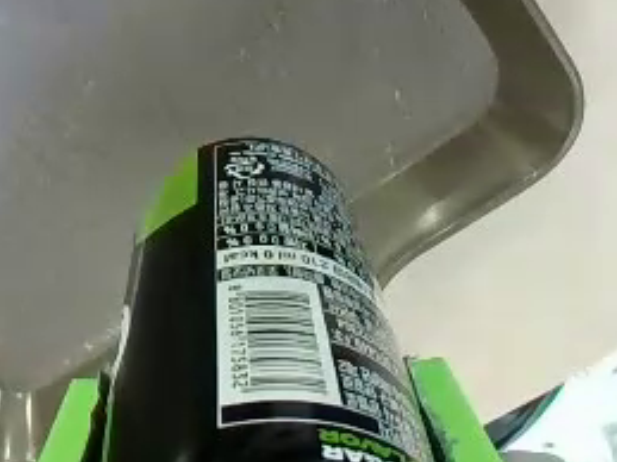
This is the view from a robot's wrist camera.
- From where this photo was taken, how far away is pixel (227,436)?
- Roughly 3.9 in from the viewpoint.
- Guess how far pixel (429,410) is from the lens.
- About 5.0 in from the camera.
- how far away is pixel (556,8) from the camera in this shot
- Approximately 10.8 in.
- Estimate the distance between the camera and pixel (91,132).
- It's about 11.5 in away.
- Please report the distance between the lens and pixel (1,70).
- About 11.0 in from the camera.
- Between pixel (429,410) and pixel (13,241), how far is it?
- approx 9.1 in
- Depth comparison between pixel (13,241) and pixel (303,332): which is farther?
- Pixel (13,241), it's more distant.
- Can you estimate how far pixel (303,332) is from pixel (556,8)?
- My estimate is 7.8 in.
